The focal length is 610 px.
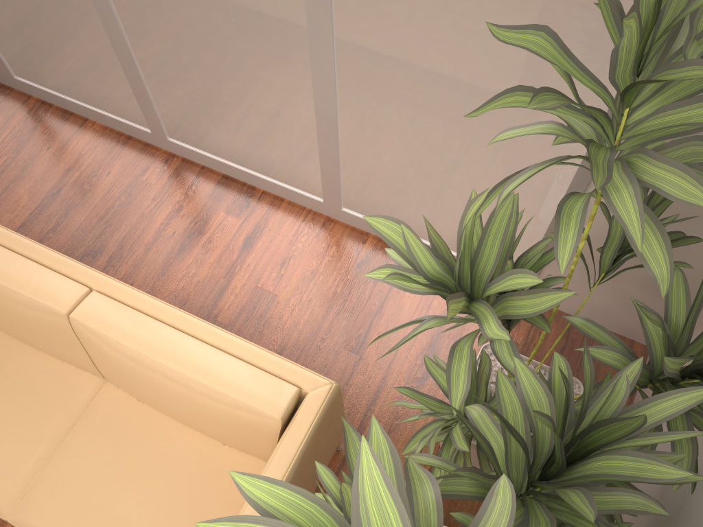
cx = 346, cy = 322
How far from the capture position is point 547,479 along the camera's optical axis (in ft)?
4.44

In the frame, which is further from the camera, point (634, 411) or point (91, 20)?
point (91, 20)

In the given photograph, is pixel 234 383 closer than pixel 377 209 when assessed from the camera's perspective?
Yes

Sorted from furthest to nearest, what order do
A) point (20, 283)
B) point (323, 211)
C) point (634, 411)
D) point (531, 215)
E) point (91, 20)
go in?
point (323, 211) > point (91, 20) > point (531, 215) > point (20, 283) > point (634, 411)

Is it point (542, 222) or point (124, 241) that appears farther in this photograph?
point (124, 241)

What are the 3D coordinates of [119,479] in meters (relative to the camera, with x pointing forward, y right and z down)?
(2.16, -0.81, 0.56)

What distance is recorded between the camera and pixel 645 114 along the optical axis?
122 centimetres

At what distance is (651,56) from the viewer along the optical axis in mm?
1147

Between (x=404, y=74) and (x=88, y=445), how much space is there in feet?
5.69

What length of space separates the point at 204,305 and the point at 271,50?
1.21 m

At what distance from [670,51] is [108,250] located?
103 inches

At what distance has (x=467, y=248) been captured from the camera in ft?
4.60

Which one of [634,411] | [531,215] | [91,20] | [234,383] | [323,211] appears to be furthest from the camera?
[323,211]

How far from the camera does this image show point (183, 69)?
2.60 m

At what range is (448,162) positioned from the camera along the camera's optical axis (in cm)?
233

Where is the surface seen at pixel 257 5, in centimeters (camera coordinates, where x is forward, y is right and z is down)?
(210, -31, -110)

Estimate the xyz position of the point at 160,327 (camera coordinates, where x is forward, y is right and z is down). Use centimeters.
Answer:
(196, -60, 2)

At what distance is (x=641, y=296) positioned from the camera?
249 centimetres

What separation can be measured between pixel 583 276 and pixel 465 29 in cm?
120

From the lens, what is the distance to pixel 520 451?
149 centimetres

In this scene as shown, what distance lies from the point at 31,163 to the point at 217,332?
6.70 ft

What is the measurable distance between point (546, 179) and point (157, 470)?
174cm

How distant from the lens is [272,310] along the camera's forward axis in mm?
2890
